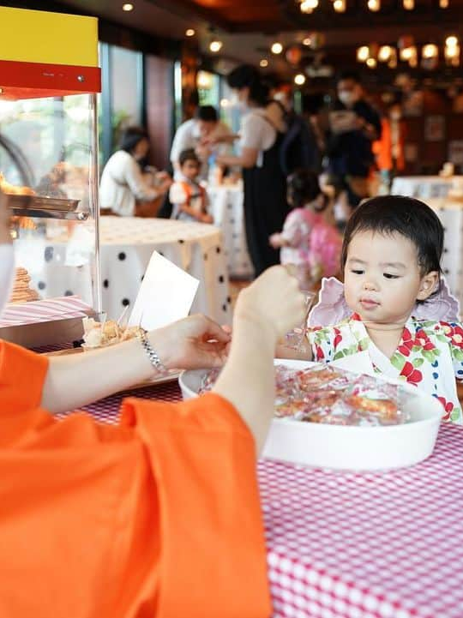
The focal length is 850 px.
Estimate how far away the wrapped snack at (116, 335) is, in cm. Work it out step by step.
Opposite edges: (83, 329), (143, 331)
True size ~ 13.0 cm
Size in the image = sqrt((143 - 83)**2 + (331 - 329)**2) = 60 px
Distance from the camera = focal length * true size / size in the image = 850 * 13.0 / 60 = 184.2 cm
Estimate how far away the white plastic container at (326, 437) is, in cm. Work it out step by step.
Opposite edges: (183, 399), (442, 414)
True size ~ 37.1 cm
Size in the image = sqrt((442 - 183)**2 + (414 - 399)**2) = 259 px
Distance from the camera = focal length * true size / size in the image = 850 * 37.1 / 259 = 121.8 cm
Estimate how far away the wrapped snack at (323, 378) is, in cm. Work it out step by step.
Opposite edges: (298, 379), (348, 377)
True size ~ 8.3 cm
Size in the image = sqrt((348 - 298)**2 + (379 - 377)**2) = 50 px
Distance from the camera = focal length * true size / size in the image = 850 * 8.3 / 50 = 141.1 cm
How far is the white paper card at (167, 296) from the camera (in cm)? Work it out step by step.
Opposite edges: (171, 261), (146, 331)
True size ~ 15.8 cm
Size in the image = sqrt((171 - 146)**2 + (331 - 261)**2) = 74 px
Distance from the camera = focal length * true size / size in the image = 850 * 15.8 / 74 = 181.5 cm
